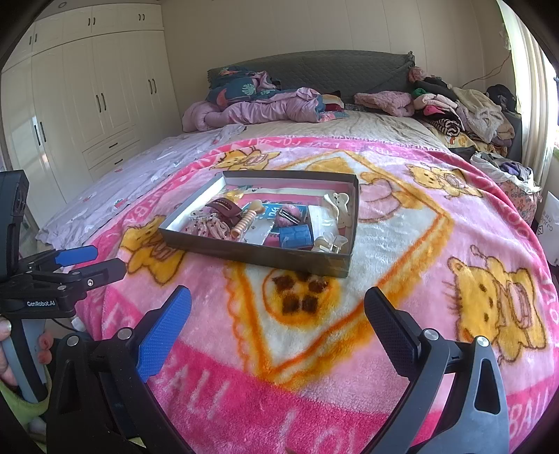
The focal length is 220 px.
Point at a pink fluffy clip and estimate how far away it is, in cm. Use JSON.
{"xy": [288, 216], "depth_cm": 32.3}
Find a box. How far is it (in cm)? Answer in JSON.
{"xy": [321, 264], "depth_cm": 24.6}
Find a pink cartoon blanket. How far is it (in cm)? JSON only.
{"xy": [253, 377], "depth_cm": 17.2}
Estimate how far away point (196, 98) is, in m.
2.312
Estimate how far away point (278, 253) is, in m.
0.256
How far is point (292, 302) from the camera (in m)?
0.235
